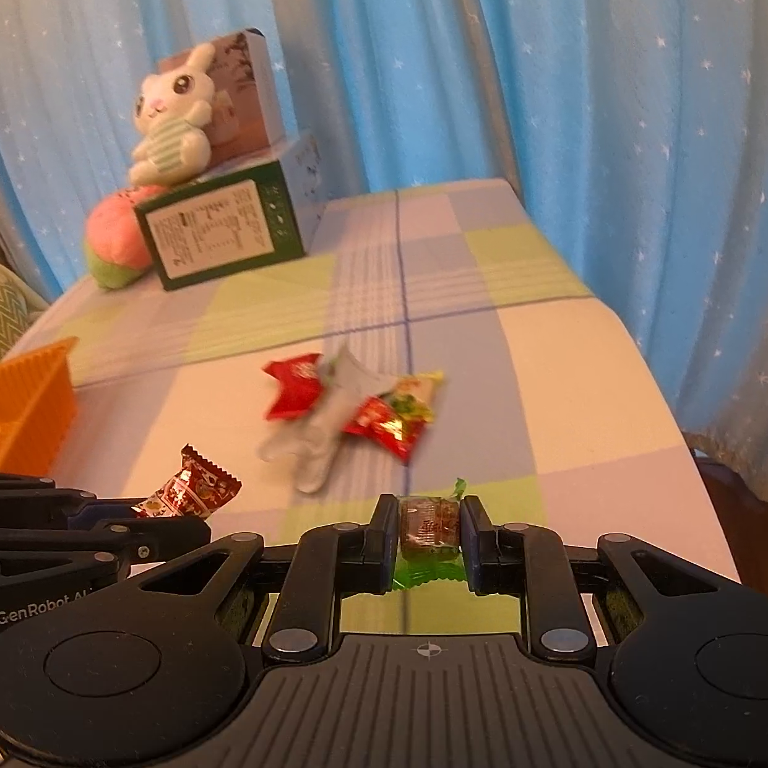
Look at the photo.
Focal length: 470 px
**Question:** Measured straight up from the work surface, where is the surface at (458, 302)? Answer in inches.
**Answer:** 0.0 inches

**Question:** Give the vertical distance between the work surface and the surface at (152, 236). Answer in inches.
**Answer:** 3.2 inches

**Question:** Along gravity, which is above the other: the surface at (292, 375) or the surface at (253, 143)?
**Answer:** the surface at (253, 143)

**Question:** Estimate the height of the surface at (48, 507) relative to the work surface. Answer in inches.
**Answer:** 4.0 inches

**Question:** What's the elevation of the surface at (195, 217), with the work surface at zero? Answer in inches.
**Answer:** 3.4 inches

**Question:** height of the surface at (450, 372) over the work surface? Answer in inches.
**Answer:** 0.0 inches

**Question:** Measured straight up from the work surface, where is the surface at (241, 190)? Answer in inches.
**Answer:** 4.0 inches

